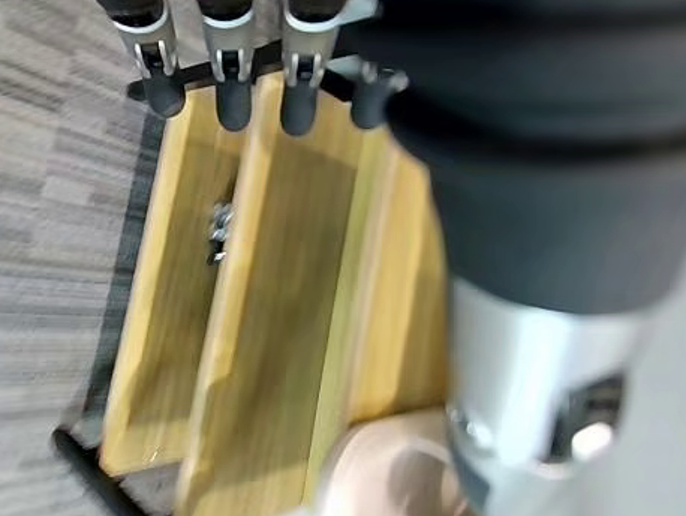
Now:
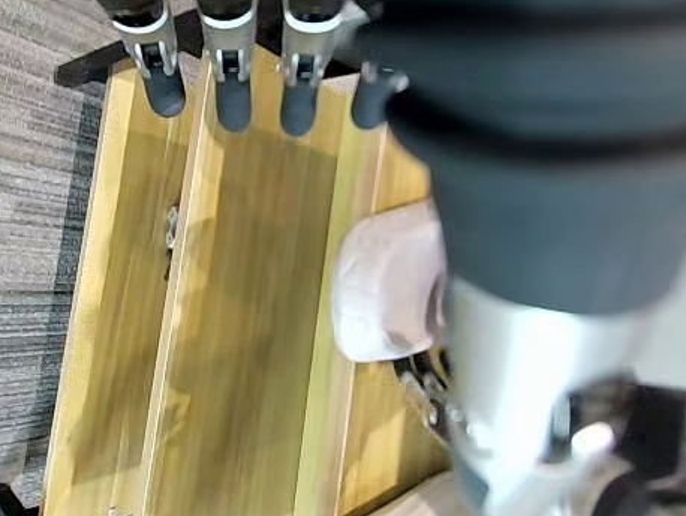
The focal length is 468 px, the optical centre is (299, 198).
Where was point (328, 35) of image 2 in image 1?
on the gripper
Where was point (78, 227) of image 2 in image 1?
[138, 215]
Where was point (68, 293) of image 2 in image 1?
[127, 270]
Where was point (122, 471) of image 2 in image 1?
[165, 422]
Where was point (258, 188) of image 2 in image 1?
[294, 189]
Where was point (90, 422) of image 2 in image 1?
[145, 374]
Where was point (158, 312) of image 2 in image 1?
[202, 289]
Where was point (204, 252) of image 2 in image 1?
[253, 236]
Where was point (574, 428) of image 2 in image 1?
on the gripper
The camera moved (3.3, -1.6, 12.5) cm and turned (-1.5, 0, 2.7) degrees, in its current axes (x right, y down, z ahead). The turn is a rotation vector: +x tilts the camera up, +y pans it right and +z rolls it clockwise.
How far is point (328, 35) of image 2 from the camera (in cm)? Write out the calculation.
In image 1: it moves with the camera, so can't triangulate
Depth: about 13.0 cm
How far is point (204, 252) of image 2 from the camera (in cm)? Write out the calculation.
In image 1: (253, 236)
Lens distortion: small
Without the rotation = (253, 236) rotated by (1.5, 0, -2.7) degrees = (255, 226)
Shift in x = 255 - 204 = 51 px
Pixels from centre = 255 - 299 = -44 px
Depth = (focal length * move right - pixels from centre * move ahead) / shift = (468 * 3.3 - (-44) * 12.5) / 51 = (1544.4 - (-550)) / 51 = 2094.4 / 51 = 41.1 cm
